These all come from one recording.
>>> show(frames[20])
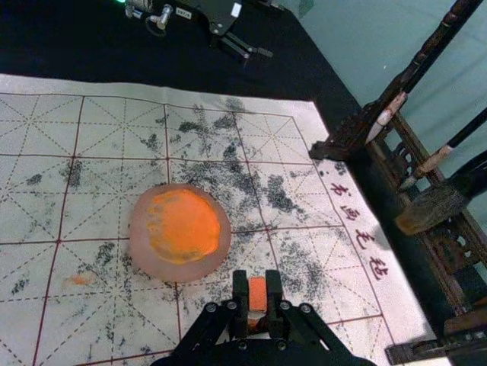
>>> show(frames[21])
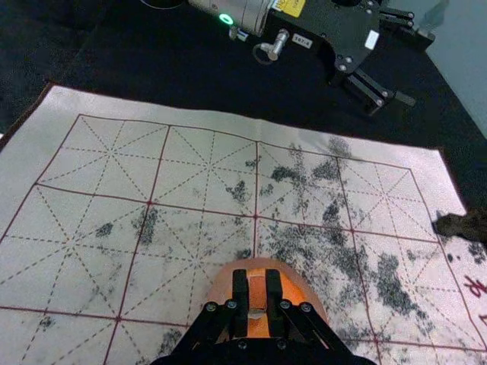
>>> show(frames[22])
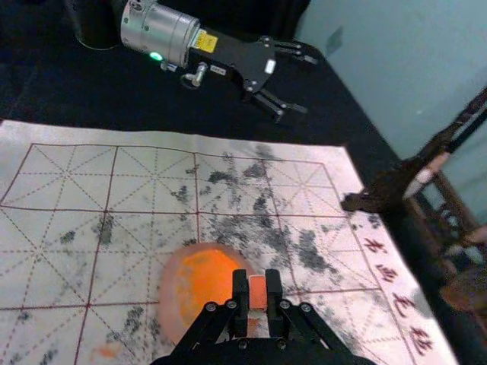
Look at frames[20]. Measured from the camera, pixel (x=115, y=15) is 20.6 in away.
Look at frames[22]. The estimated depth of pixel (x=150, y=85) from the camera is 19.4 in.
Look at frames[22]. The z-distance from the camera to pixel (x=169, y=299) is 10.4 in.
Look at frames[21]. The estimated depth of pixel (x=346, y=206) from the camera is 12.3 in.
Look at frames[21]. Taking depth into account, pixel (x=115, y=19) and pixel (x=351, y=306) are 19.5 in apart.
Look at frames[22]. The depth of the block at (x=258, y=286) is 6.3 in.
